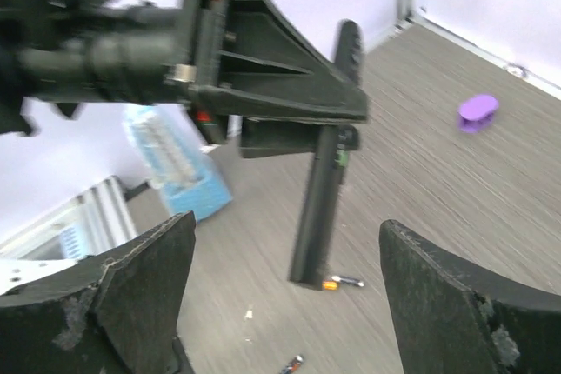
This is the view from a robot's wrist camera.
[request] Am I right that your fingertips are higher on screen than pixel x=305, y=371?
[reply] Yes.
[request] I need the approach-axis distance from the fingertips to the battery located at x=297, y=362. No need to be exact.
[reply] 4cm or so.
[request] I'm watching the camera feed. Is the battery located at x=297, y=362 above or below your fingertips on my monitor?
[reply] The battery located at x=297, y=362 appears below the fingertips in the shot.
